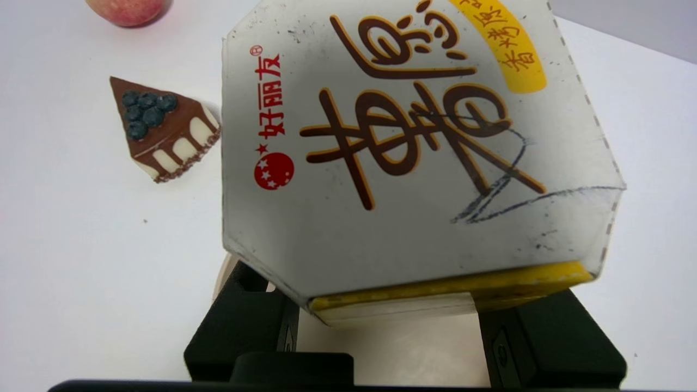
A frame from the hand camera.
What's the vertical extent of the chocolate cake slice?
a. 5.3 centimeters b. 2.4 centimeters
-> a.
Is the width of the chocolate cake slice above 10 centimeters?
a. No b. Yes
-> a.
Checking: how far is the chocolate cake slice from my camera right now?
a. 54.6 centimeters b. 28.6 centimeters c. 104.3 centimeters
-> b.
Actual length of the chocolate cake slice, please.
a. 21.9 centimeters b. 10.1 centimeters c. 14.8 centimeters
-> b.
